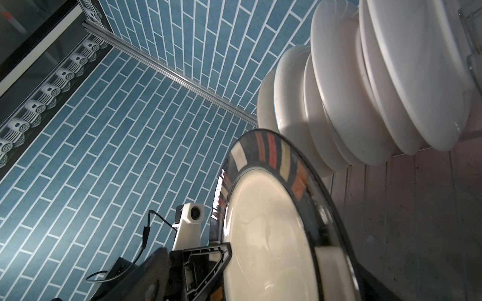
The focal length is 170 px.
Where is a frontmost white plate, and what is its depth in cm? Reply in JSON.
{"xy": [407, 138], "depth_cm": 15.7}
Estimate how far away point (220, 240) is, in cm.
21.5
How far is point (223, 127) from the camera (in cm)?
87.3
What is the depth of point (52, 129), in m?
0.648
